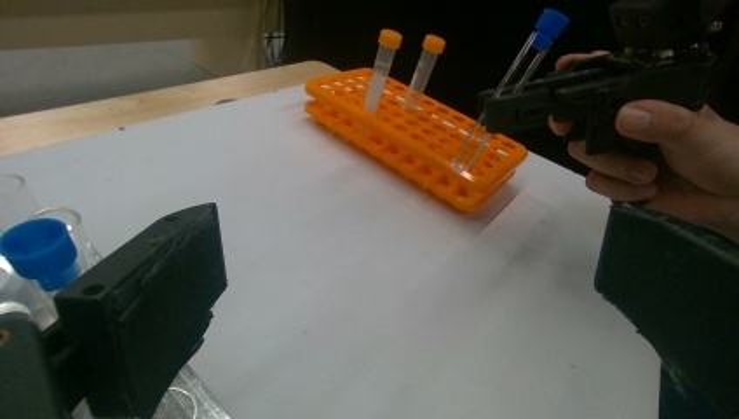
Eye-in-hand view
**Which sits in front relative to the camera, the blue-capped tube at (39, 254) or the orange rack at (417, 131)?**
blue-capped tube

**If I drew a straight line from the spot at (361, 30) to the orange rack at (417, 131), how long would it be, in centimeters?**
106.7

**Which object lies further away from the lens, the spot at (588, 295) or the spot at (370, 308)?**
spot at (588, 295)

**depth from camera for the spot at (637, 294)
(in centimeters)**
8.6

**Now determine: the spot at (361, 30) or the spot at (316, 105), which is farther from the camera?**
spot at (361, 30)

**What's the camera depth reading for the spot at (466, 402), in centimeters?**
23.0

**For this image, determine the depth of the spot at (588, 65). (in centimeters)**
27.1

**What's the as-the-crow-flies distance from the spot at (466, 402) to the spot at (370, 308), in centimeters?**
8.5

